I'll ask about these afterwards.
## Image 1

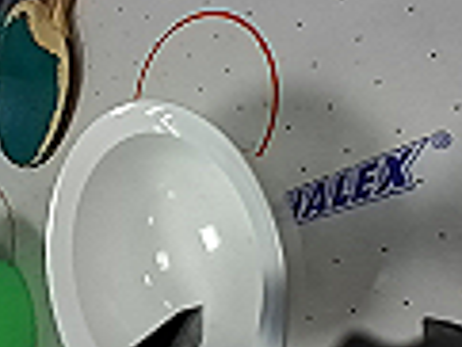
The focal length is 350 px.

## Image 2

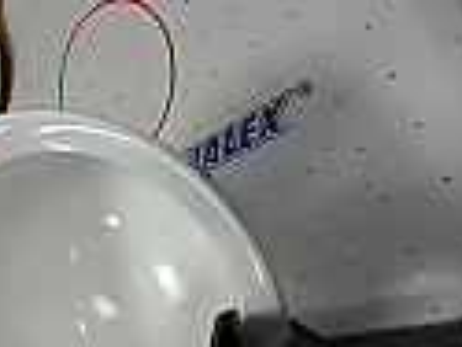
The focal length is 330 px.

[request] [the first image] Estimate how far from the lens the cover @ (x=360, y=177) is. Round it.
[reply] The depth is 6 inches.
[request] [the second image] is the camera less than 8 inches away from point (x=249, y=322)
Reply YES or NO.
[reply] YES.
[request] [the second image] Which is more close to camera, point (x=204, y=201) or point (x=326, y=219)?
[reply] Point (x=204, y=201) is in front.
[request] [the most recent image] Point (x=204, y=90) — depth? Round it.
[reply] Looks like 8 inches.
